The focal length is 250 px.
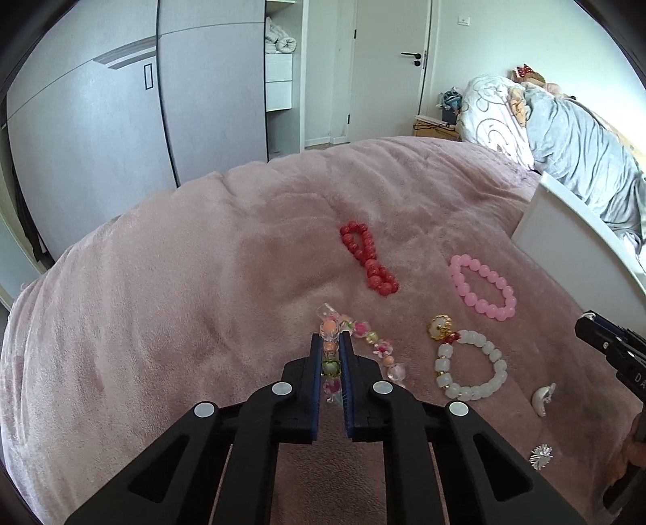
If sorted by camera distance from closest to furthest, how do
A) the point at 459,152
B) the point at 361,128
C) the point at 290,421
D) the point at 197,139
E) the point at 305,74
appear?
the point at 290,421
the point at 459,152
the point at 197,139
the point at 305,74
the point at 361,128

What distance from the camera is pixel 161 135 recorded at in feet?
2.891

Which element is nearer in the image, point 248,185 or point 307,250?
point 307,250

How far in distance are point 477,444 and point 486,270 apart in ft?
0.694

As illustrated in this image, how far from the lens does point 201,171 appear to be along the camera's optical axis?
46.55 inches

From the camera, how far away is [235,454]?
0.154ft

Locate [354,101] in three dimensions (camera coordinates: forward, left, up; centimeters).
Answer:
(192.2, -27.5, 168.9)

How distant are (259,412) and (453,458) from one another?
0.191 ft

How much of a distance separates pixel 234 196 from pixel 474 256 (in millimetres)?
263

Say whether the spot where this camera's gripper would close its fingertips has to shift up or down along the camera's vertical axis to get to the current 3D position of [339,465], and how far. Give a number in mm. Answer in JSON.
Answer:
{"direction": "down", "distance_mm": 58}

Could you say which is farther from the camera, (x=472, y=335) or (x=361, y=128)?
(x=361, y=128)

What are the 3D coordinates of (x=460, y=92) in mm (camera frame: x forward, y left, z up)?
(1131, -911, 1260)

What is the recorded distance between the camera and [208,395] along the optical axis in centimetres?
12.2

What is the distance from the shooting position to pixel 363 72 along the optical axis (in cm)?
163.3

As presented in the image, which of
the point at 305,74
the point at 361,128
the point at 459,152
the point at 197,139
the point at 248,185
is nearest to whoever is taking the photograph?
the point at 248,185

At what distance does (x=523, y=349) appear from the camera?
15.7cm

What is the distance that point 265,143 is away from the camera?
1339 millimetres

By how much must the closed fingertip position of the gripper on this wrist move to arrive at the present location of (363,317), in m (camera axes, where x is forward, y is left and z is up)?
(0.041, -0.026, 0.008)

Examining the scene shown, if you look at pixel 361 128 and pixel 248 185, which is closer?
pixel 248 185

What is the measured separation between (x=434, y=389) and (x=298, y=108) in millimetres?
1645

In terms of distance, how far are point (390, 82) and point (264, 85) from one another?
1.105 meters

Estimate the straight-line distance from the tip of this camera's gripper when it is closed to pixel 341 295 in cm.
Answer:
5.7

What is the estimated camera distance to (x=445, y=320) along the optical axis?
162mm

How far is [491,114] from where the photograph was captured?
612mm

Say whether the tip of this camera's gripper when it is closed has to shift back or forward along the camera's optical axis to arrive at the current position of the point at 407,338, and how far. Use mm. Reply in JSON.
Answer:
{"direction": "forward", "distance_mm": 31}

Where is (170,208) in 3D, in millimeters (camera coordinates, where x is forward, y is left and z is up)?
(214, 162, 74)

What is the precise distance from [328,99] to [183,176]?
1.598m
